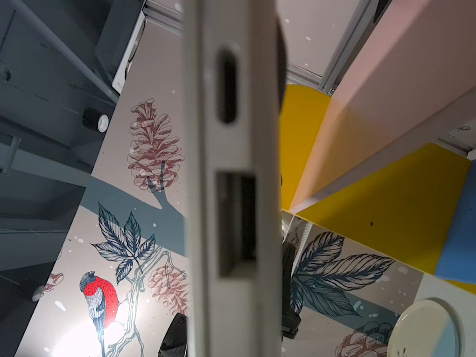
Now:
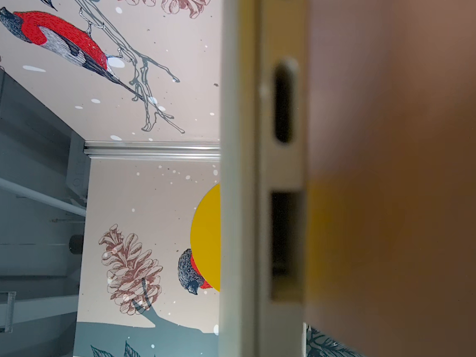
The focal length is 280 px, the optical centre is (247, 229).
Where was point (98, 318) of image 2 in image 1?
[112, 180]
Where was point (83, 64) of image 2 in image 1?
out of view
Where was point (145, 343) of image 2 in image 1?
[148, 219]
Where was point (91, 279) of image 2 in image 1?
[115, 143]
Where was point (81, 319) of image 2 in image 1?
[95, 176]
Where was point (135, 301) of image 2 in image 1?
[150, 179]
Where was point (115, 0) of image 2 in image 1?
out of view
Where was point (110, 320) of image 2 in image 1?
[122, 186]
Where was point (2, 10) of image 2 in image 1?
out of view
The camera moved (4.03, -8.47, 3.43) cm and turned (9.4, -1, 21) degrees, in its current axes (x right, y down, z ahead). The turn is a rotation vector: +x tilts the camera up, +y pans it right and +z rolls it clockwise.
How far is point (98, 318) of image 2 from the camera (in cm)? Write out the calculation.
Same point in image 1: (112, 180)
Lens distortion: small, but non-square pixels can throw off triangulation
Depth by eye ≈ 76.7 cm
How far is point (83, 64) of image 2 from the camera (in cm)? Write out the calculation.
Same point in image 1: out of view, so can't triangulate
Depth by eye ≈ 52.9 cm
